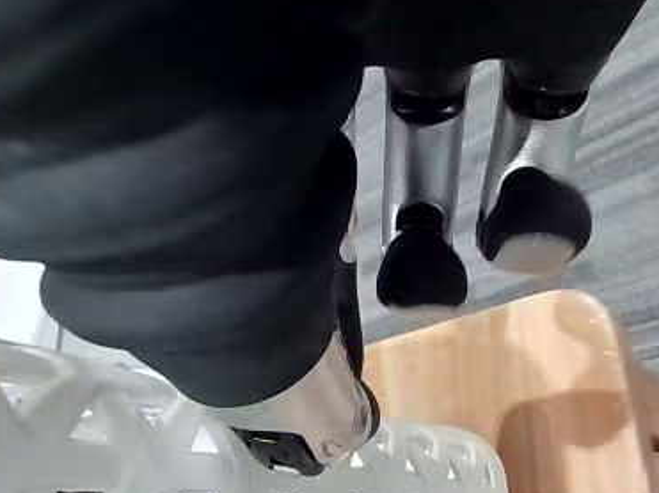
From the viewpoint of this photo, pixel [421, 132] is 149 mm away.
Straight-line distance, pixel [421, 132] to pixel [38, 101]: 116 mm.
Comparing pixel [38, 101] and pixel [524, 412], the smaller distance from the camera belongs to pixel [38, 101].
